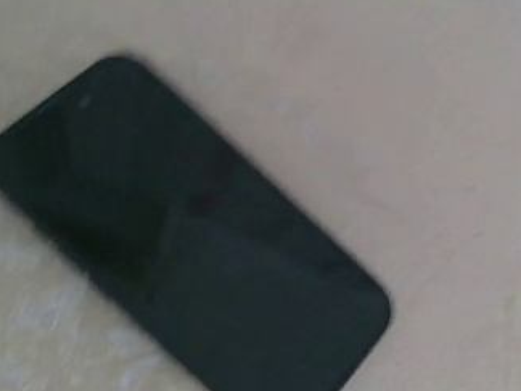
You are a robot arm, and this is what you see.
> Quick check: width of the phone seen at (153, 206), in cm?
7.4
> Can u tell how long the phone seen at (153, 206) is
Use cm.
15.0
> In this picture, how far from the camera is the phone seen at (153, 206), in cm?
23.0
